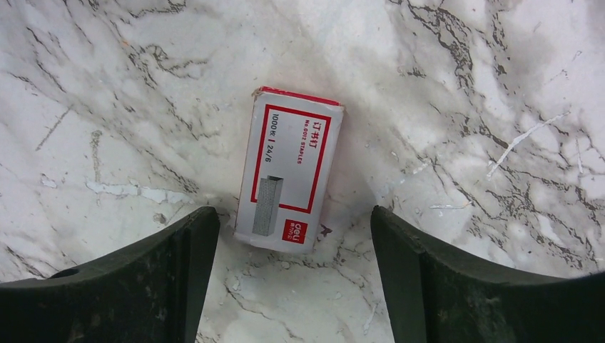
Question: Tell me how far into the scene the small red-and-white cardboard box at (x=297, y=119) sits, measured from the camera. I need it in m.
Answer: 0.126 meters

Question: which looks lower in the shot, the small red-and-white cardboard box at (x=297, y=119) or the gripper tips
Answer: the gripper tips

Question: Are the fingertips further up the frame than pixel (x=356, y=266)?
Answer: yes

